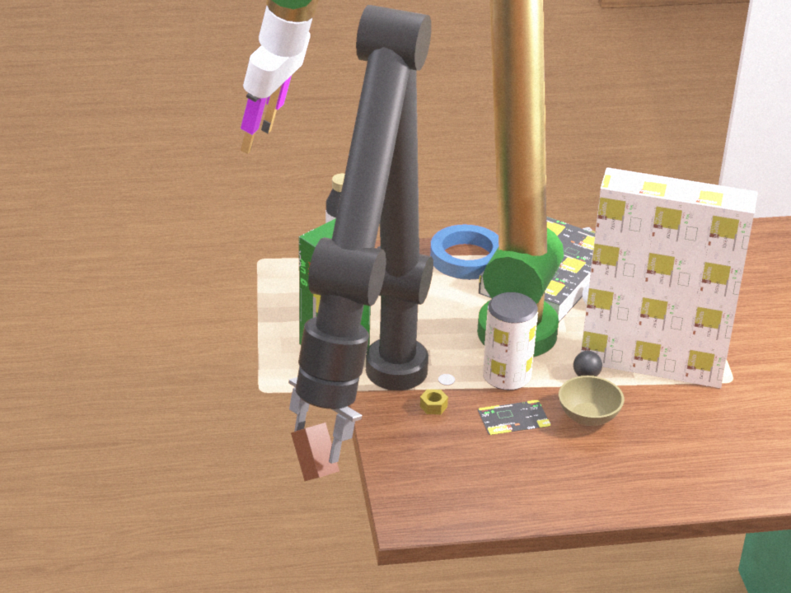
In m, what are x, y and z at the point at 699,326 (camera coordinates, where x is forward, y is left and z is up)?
(2.267, -0.406, -0.040)

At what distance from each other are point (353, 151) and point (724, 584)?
1.55 m

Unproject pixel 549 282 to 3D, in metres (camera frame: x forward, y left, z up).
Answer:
(2.303, -0.208, 0.020)

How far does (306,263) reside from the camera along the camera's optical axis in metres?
2.27

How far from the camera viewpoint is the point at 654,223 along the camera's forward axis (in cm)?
219.2

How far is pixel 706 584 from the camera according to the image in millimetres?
3130

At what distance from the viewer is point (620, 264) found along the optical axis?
2.24 meters

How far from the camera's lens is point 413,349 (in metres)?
2.28

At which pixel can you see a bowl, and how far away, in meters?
(591, 399), 2.280 meters

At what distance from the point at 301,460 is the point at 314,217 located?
2.12 meters

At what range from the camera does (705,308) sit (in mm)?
2248

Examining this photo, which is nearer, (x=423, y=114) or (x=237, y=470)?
(x=237, y=470)

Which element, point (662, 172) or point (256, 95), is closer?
point (256, 95)

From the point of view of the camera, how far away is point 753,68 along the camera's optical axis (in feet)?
11.52

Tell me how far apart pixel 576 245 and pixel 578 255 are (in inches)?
1.01

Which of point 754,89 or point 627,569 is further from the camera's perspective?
point 754,89

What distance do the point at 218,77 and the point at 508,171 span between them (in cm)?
250.5

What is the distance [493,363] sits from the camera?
7.471ft

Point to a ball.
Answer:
(587, 364)
